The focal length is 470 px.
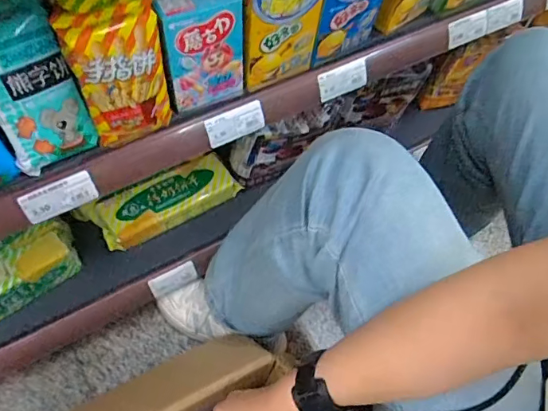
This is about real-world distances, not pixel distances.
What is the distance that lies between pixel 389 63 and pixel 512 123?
0.213m

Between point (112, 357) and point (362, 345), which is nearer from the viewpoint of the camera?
point (362, 345)

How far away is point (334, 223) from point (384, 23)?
36.3 centimetres

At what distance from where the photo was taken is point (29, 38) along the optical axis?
0.443 metres

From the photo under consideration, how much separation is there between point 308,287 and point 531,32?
404 millimetres

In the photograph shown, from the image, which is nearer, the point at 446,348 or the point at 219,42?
the point at 446,348

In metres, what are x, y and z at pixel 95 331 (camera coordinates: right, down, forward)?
(-0.320, 0.226, 0.841)

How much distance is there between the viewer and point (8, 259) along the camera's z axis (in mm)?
682

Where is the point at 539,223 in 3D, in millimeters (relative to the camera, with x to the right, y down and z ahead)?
(289, 20, 518)

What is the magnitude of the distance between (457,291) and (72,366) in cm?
70.7

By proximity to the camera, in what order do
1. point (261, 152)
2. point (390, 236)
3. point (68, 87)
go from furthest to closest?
point (261, 152)
point (68, 87)
point (390, 236)

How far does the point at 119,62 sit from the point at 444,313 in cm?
36.3

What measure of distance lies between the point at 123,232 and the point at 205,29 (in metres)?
0.396

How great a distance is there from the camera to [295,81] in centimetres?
63.7

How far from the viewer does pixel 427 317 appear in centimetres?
35.3

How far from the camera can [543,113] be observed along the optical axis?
0.538 m

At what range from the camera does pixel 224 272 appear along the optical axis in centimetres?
73.4

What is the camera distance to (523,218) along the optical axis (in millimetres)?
528

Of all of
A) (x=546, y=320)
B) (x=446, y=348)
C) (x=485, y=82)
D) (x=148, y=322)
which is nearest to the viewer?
(x=546, y=320)

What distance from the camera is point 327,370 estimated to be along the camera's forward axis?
0.399m

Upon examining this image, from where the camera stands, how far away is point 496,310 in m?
0.327

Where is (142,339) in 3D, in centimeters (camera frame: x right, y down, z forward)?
(-23.8, 24.2, 84.8)

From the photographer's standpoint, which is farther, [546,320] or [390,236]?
[390,236]
